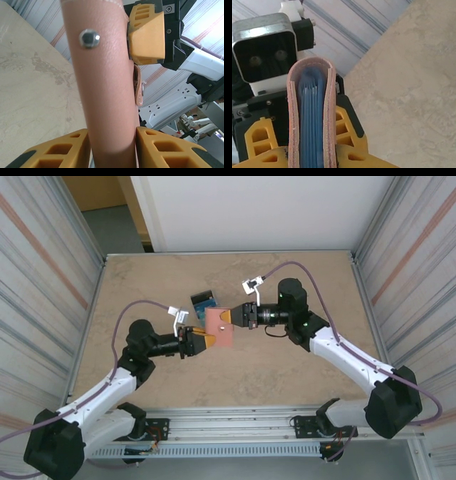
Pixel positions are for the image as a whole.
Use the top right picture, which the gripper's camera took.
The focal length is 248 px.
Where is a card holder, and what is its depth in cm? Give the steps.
Location: (295, 126)
Edges: (288, 139), (335, 138)
Size in the image = sqrt((335 - 288)^2 + (139 - 138)^2) = 47 px
Actual size: about 1.5 cm
Distance = focal length * actual size / size in the image = 248 * 1.5 / 47 = 7.9 cm
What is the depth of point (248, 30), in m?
0.16
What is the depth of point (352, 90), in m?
0.64
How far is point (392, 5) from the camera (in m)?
0.70
